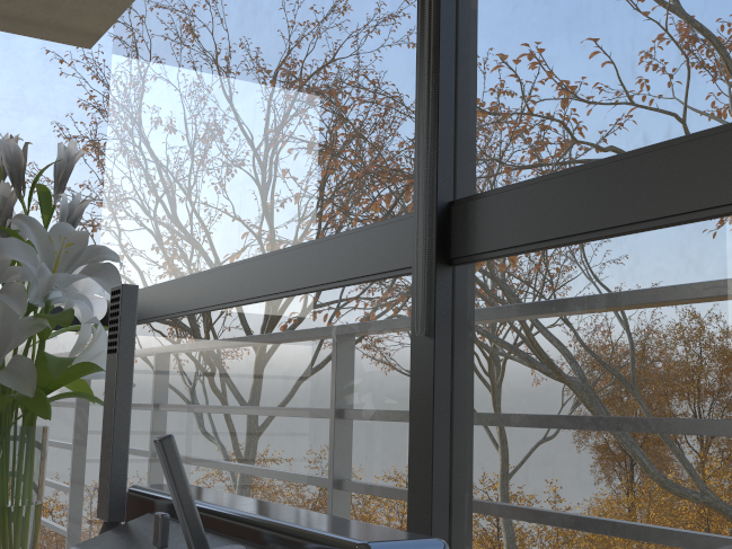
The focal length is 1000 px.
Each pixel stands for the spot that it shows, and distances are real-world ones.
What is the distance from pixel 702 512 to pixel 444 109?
34778 millimetres

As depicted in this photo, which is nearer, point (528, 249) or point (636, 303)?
point (528, 249)

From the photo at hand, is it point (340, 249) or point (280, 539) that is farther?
point (340, 249)

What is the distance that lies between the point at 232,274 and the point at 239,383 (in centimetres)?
174

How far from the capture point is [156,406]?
6.28 metres

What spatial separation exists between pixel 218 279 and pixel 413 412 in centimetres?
85

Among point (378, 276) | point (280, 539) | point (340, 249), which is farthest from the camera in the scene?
point (340, 249)

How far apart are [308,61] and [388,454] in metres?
1.53

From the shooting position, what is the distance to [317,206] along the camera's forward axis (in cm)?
1914

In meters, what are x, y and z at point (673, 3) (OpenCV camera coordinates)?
(3.44, -3.03, 11.14)

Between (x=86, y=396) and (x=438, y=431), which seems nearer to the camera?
(x=438, y=431)

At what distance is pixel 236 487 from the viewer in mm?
20485

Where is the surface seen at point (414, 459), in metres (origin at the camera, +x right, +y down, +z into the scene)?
(0.07, 0.26, 1.41)

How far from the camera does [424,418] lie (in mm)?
1401

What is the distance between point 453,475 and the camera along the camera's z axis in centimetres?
428

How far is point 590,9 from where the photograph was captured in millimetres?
2890

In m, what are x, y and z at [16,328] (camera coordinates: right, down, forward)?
(-0.58, 0.09, 1.65)

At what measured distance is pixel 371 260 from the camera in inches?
63.2

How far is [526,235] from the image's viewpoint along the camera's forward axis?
1.27 m

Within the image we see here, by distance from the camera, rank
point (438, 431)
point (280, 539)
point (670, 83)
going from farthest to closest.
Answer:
point (670, 83), point (438, 431), point (280, 539)

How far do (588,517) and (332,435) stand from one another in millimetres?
1431

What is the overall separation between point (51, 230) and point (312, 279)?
462 millimetres

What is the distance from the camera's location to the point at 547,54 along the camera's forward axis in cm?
306
